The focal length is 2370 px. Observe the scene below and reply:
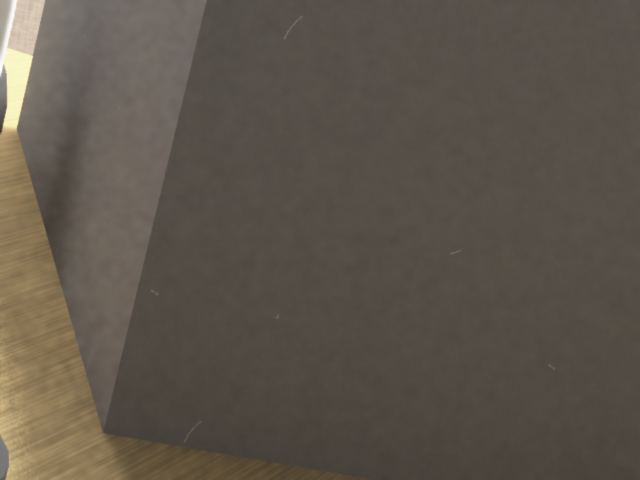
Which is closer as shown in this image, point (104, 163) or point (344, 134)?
point (344, 134)

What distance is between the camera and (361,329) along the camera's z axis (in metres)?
0.539

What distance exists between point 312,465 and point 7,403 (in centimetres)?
7.1

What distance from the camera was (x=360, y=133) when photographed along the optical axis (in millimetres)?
526

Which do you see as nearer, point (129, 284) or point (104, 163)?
point (129, 284)

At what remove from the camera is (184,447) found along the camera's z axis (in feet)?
1.767

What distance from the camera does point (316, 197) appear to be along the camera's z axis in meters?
0.528

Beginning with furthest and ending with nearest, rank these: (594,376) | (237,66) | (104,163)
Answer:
(104,163), (594,376), (237,66)

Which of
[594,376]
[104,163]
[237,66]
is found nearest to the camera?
[237,66]

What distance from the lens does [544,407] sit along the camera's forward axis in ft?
1.813

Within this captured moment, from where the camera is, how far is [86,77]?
0.671 metres

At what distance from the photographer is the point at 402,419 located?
54.7 centimetres

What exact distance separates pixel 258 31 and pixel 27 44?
99.53 inches

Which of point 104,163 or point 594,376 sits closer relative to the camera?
point 594,376

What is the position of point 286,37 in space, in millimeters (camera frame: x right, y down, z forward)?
(-7, -44, 517)

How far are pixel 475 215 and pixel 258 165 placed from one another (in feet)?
0.169

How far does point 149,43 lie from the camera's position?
0.575 m

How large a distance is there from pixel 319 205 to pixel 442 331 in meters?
0.042

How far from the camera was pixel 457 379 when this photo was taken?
54.7 centimetres

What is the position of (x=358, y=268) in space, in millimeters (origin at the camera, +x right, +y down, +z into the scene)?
(9, 6, 535)

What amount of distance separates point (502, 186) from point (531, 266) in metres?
0.021

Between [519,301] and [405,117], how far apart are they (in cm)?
5.2

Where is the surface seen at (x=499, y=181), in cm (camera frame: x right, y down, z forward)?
(4.0, -1.3, 53.5)
